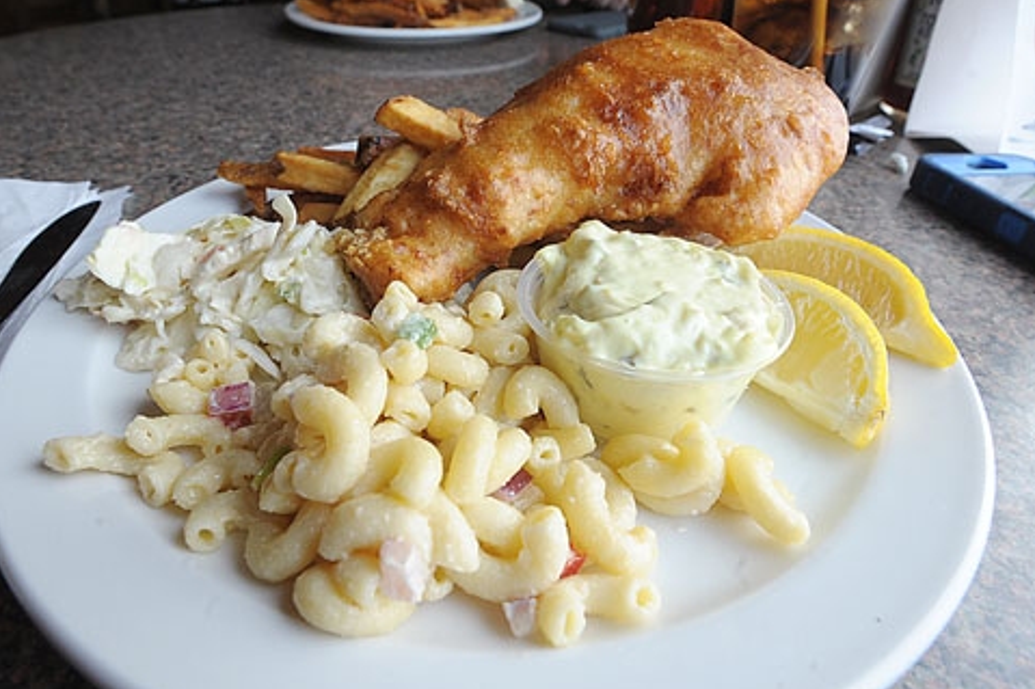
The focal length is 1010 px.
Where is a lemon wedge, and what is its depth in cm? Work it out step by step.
Pixel: (863, 286)
Edges: (783, 234), (956, 346)
Span in the image = sqrt((956 - 783)^2 + (346 - 234)^2) = 206 px
Physical span ≈ 5.4 cm
Distance from the camera = focal length * physical span / span in the image = 1010 * 5.4 / 206 = 26.5 cm
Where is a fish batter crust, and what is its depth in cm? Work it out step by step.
Pixel: (612, 158)
Edges: (340, 236), (832, 93)
Span in the image = sqrt((832 - 340)^2 + (236 - 93)^2) = 512 px
Physical span ≈ 13.9 cm
Distance from the camera = focal length * physical span / span in the image = 1010 * 13.9 / 512 = 27.4 cm
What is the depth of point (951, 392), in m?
0.236
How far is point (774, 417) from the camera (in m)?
0.245
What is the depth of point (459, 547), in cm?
18.9
